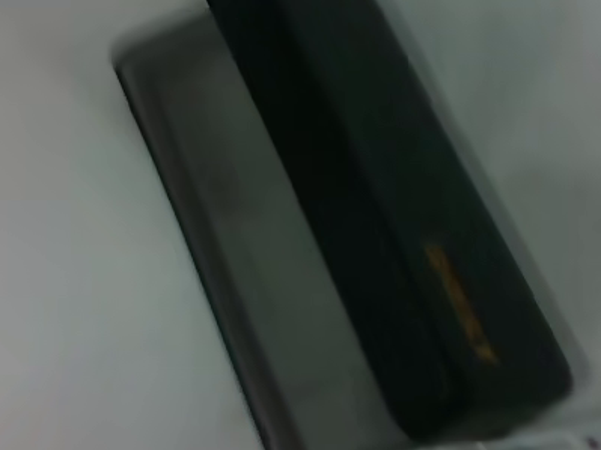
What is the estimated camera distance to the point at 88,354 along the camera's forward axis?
0.279 metres

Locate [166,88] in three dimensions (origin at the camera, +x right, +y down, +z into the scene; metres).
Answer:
(-0.041, -0.042, 0.290)

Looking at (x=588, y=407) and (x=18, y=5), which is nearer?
(x=588, y=407)

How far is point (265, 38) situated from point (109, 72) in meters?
0.098

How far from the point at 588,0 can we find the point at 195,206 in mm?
129

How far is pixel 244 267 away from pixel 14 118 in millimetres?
100

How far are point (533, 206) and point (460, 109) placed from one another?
0.117 feet

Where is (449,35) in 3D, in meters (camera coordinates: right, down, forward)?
(0.044, -0.056, 0.270)

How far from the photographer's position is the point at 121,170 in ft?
0.963

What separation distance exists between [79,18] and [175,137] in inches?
2.44

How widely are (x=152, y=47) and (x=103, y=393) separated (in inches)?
4.28

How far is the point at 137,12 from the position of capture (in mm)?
309

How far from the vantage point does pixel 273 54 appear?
22.1cm

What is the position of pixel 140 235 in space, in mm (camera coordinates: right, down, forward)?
(-49, 3, 286)

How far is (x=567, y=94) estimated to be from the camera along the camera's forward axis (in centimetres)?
25.6

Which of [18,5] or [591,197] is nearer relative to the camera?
[591,197]

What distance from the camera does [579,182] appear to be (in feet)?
0.805

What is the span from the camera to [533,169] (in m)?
0.252

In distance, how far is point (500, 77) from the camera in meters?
0.262

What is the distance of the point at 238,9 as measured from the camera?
0.228m
